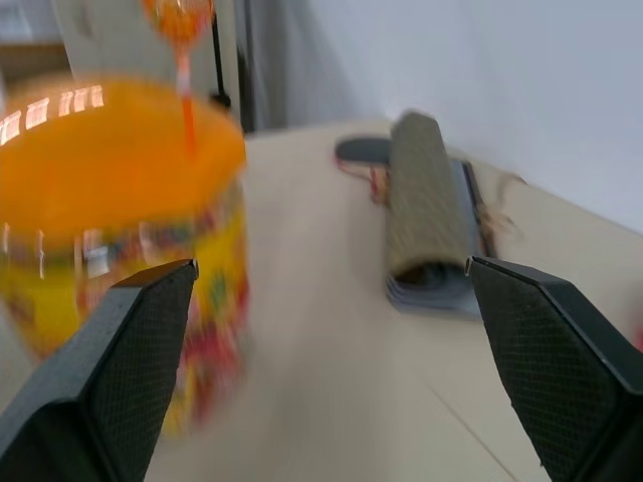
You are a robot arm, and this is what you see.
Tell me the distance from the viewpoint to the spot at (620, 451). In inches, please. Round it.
2
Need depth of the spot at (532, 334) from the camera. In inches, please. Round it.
3
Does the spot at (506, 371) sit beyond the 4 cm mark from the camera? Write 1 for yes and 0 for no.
1
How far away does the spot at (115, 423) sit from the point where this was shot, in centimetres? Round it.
6
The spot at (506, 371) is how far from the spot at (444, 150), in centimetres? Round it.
50
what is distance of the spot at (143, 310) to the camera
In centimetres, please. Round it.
7
